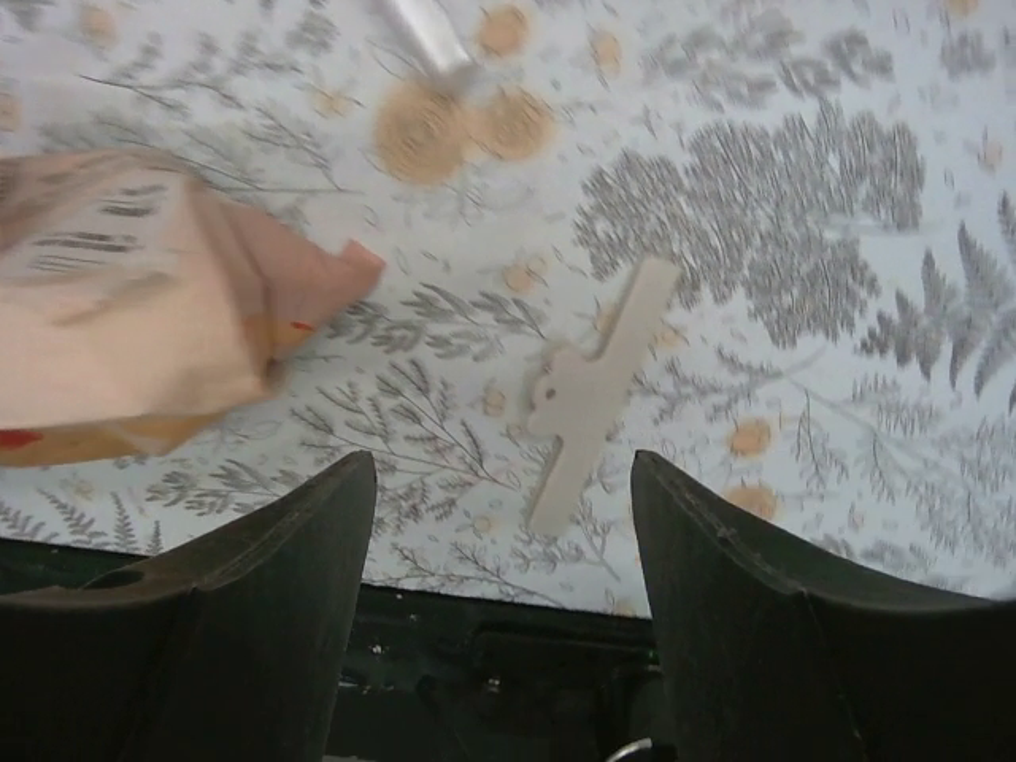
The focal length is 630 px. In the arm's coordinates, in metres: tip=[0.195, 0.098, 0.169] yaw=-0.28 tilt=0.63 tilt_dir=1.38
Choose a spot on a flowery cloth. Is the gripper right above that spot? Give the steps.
Flowery cloth: pixel (802, 150)
Where the gripper would land: (530, 348)
Offset right in the picture: about 0.120 m
Offset up in the picture: about 0.091 m
Picture right, in the arm's axes = (cos(yaw), sin(yaw)) = (cos(-0.28), sin(-0.28)) = (0.961, -0.276)
Picture up, in the arm's axes = (-sin(yaw), cos(yaw)) = (0.276, 0.961)
Move = offset right * picture right + offset up * picture up = 0.120 * (0.961, -0.276) + 0.091 * (0.276, 0.961) = (0.140, 0.054) m
New position = tip + move = (0.195, 0.098) + (0.140, 0.054) = (0.335, 0.152) m
Length of the move = sqrt(0.140^2 + 0.054^2) = 0.150 m
Lined up (within 0.02 m)? 0.150 >= 0.02, so no
